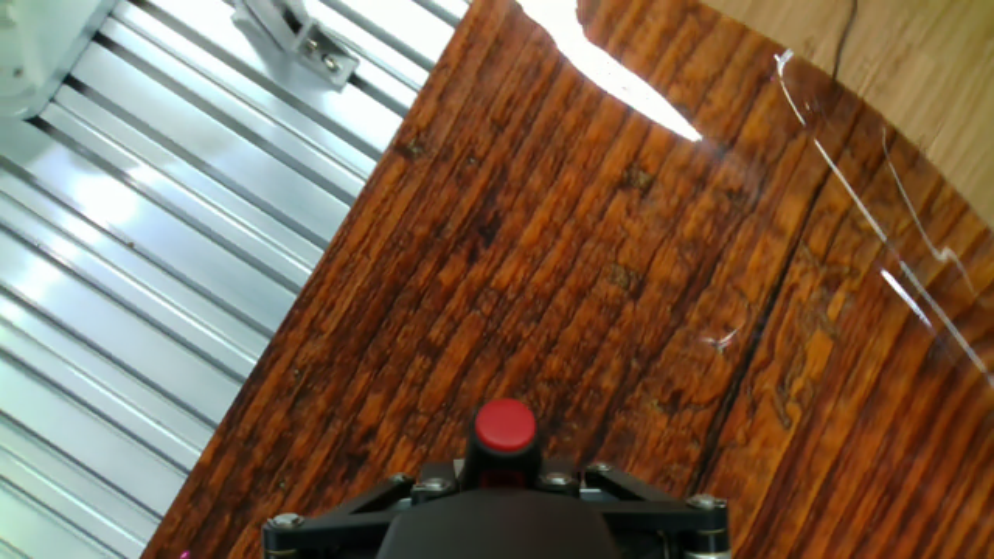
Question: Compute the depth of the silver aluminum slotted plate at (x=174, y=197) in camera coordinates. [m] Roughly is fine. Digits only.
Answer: 0.54

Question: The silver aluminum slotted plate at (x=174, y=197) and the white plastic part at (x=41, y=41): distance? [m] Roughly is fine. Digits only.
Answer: 0.15

